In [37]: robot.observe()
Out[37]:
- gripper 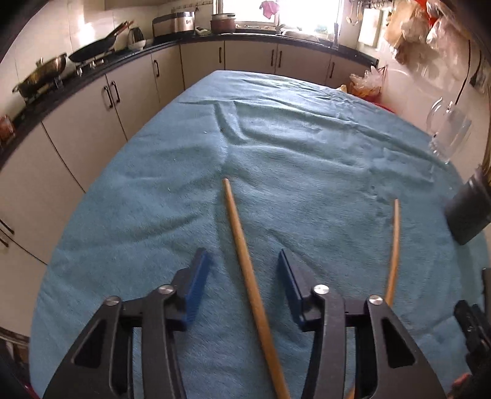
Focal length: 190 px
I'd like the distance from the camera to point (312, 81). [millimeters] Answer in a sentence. It's 1063 mm away.
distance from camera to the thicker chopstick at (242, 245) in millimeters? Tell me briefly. About 129 mm from the camera.
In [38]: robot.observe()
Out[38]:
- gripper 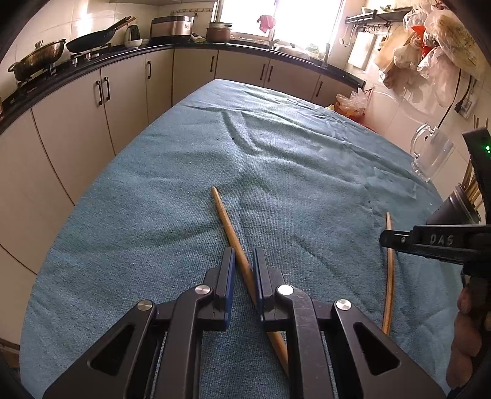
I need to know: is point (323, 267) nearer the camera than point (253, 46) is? Yes
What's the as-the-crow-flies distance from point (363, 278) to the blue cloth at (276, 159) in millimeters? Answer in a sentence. That's roughly 156 mm.
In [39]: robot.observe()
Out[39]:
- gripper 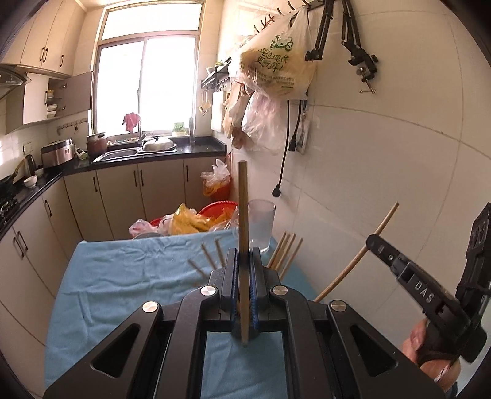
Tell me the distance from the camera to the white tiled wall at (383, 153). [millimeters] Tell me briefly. 327 mm, roughly.
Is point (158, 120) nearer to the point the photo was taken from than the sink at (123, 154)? No
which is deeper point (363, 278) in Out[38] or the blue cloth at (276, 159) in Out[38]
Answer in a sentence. The farther one is the blue cloth at (276, 159) in Out[38].
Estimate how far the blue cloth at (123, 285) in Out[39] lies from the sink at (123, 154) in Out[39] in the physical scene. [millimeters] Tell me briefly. 1326 mm or so.
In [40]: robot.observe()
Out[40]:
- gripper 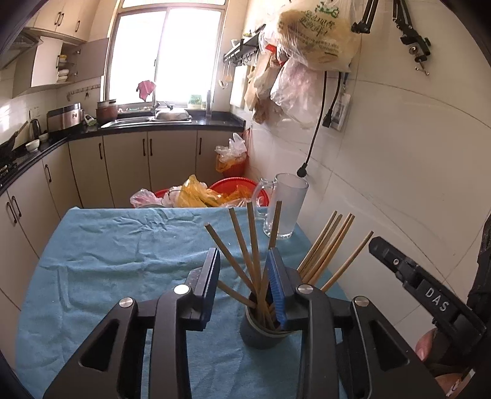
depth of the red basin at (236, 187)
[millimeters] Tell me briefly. Estimated at 933 mm.
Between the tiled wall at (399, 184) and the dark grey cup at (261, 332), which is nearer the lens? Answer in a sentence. It's the dark grey cup.
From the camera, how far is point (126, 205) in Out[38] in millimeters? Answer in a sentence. It's roughly 133 mm from the lens.
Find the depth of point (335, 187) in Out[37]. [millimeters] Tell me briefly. About 171 mm from the camera.
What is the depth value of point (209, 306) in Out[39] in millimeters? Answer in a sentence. It's about 71 mm away.
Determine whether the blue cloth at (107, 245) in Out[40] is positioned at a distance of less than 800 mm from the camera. Yes
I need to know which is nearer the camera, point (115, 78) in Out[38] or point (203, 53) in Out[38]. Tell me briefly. Point (115, 78) in Out[38], it seems.
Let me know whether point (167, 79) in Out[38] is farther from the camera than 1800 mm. No
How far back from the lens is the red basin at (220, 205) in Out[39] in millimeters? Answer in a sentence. The depth is 1038 mm.
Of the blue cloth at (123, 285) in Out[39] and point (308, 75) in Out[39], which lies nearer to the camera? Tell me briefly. Should be the blue cloth at (123, 285) in Out[39].
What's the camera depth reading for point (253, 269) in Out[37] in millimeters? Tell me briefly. About 122 mm from the camera.
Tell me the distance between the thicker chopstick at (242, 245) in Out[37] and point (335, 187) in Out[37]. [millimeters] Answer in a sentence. I get 110 mm.
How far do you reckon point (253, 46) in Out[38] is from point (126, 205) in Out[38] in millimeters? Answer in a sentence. That's roughly 1838 mm.
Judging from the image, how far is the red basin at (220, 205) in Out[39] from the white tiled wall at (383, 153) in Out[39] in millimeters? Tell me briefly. approx 847 mm
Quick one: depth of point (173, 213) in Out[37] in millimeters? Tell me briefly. Roughly 145 mm.
